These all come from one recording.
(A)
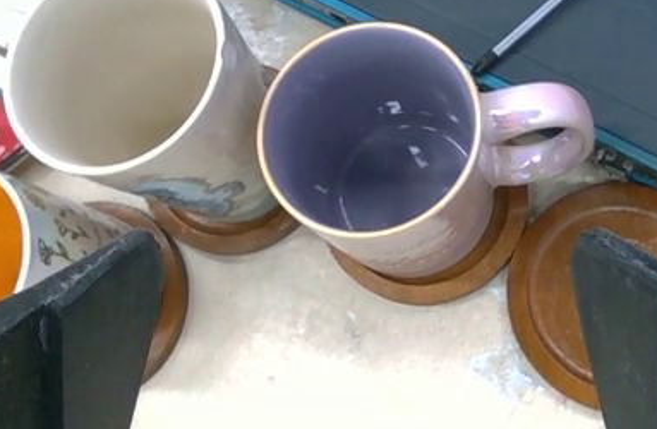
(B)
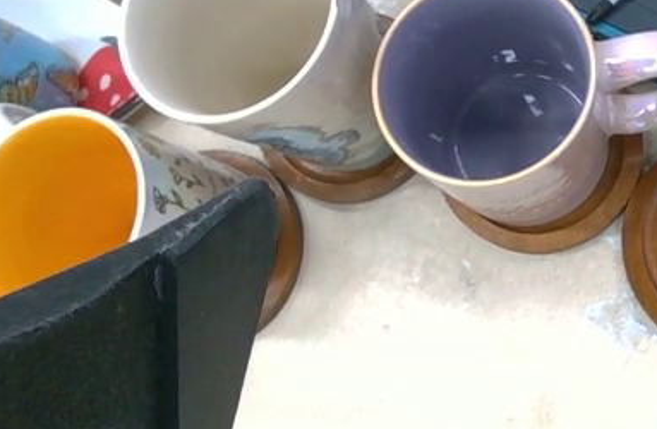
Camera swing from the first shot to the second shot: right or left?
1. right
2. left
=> 2
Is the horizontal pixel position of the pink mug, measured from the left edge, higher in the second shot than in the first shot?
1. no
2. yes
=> 2
